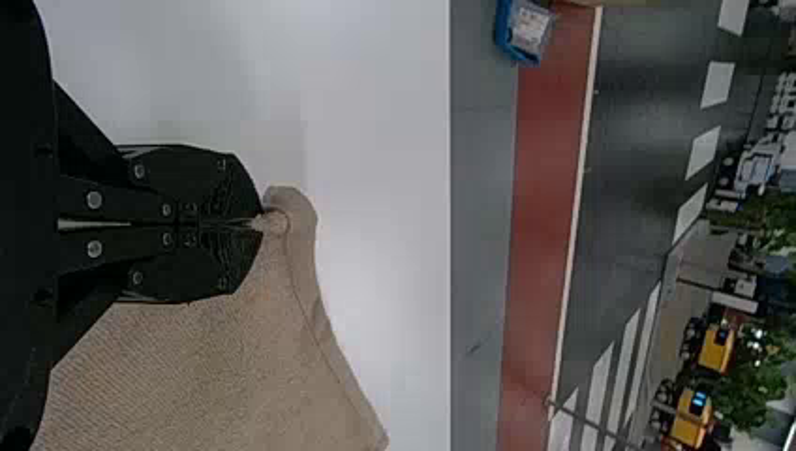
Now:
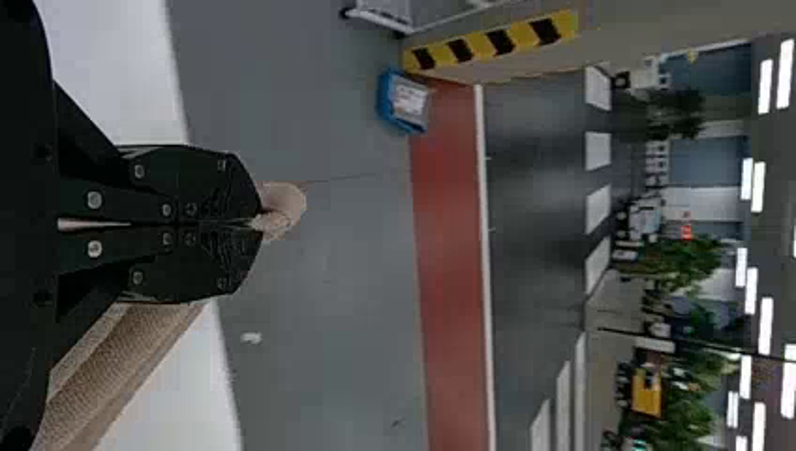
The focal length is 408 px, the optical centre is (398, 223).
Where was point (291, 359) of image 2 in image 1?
hidden
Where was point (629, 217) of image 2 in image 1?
[739, 163]
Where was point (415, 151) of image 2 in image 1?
[524, 84]
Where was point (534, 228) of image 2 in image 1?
[630, 170]
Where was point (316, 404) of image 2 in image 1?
hidden
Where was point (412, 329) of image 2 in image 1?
[499, 265]
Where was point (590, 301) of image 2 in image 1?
[674, 251]
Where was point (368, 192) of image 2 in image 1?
[475, 126]
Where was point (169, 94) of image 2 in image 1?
[446, 68]
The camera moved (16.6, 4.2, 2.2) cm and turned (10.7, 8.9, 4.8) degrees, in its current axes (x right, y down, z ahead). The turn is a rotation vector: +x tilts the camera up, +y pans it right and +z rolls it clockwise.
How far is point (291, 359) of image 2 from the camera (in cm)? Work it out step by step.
Match in image 1: hidden, so can't triangulate
Depth ≈ 150.7 cm
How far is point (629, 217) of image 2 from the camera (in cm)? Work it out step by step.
Match in image 1: (739, 163)
Lens distortion: small
Without the rotation = (739, 163) rotated by (-10.7, -8.9, -4.8) degrees = (637, 219)
Shift in x = 637 − 629 = 8 px, too small to triangulate
Depth ≈ 816.7 cm
